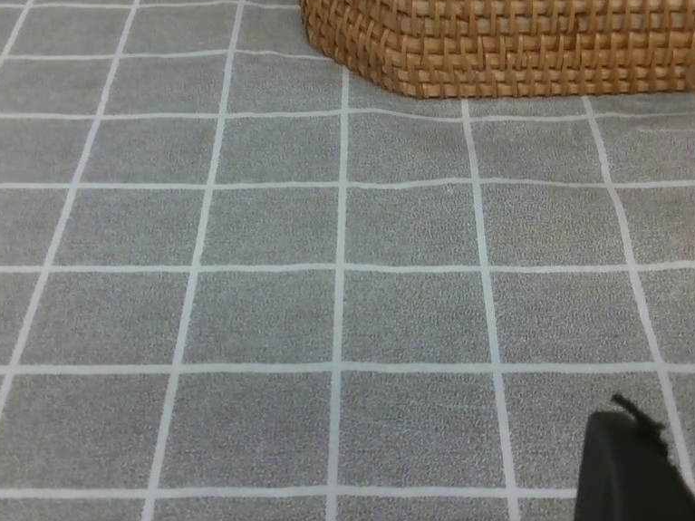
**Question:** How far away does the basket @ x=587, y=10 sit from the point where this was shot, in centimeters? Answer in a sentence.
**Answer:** It's 29.6 centimetres away.

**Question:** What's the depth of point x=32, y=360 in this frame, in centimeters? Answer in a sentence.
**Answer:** It's about 24.7 centimetres away.

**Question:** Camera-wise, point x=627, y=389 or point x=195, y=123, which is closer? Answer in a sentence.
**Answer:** Point x=627, y=389 is closer.

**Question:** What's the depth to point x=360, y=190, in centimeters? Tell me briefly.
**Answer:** About 29.2 centimetres.

